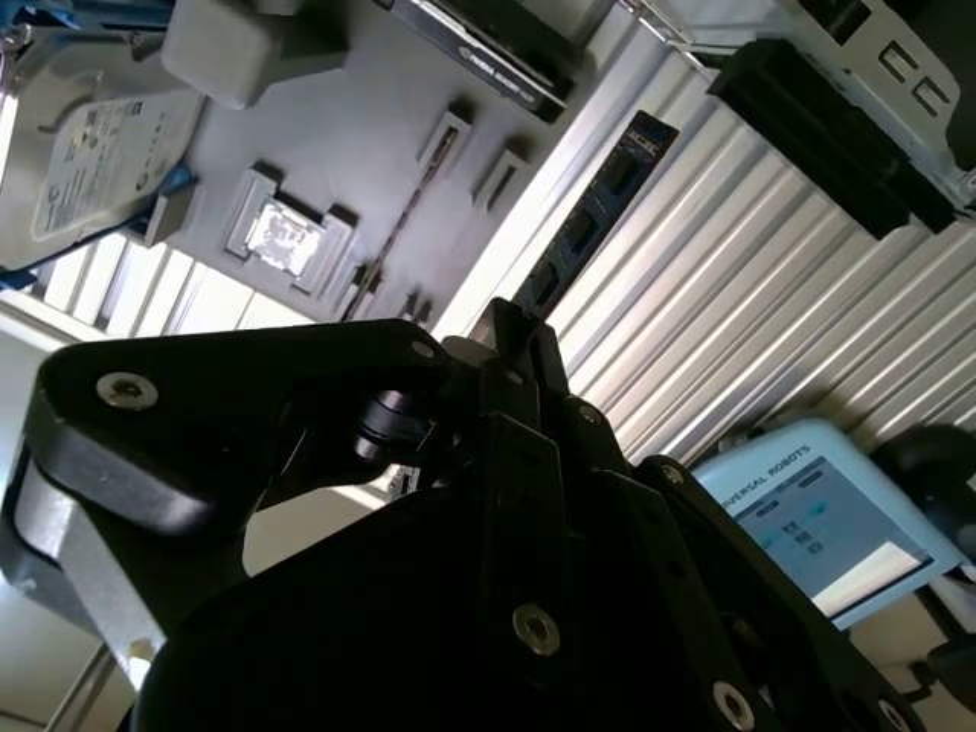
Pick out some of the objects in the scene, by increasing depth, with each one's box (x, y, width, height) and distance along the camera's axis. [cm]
1. silver hard drive: [0, 26, 203, 244]; 23.4 cm
2. black graphics card: [377, 0, 204, 122]; 25.4 cm
3. silver CPU chip: [246, 198, 79, 81]; 34.6 cm
4. light blue tablet: [694, 419, 270, 209]; 44.2 cm

